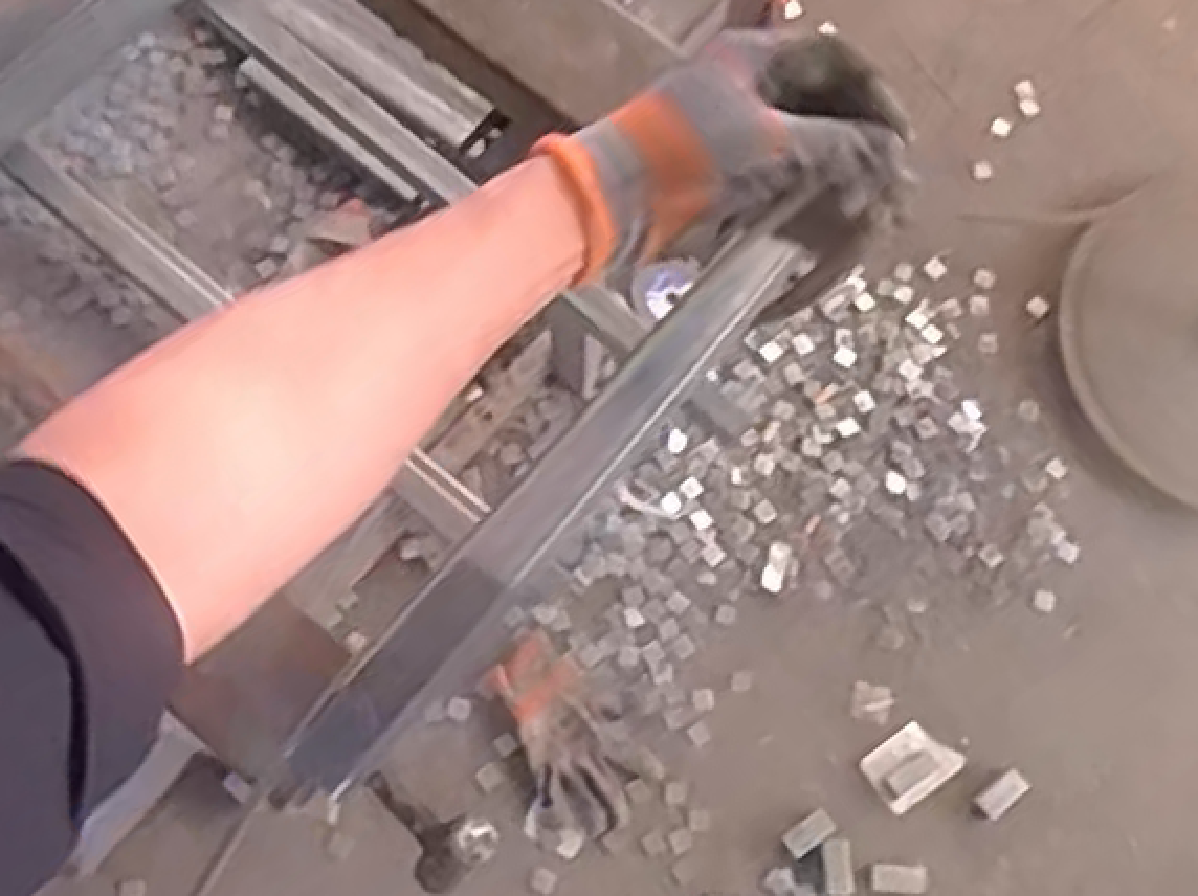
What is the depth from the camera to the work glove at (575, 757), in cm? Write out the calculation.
Opposite edges: (495, 663), (619, 830)
True span across the line of sight ≈ 22.5 cm
Apparent span = sqrt((619 - 495)^2 + (830 - 663)^2) = 208 px
Focal length ≈ 1280 px
Distance from the camera = focal length * true span / apparent span = 1280 * 22.5 / 208 = 138.5 cm
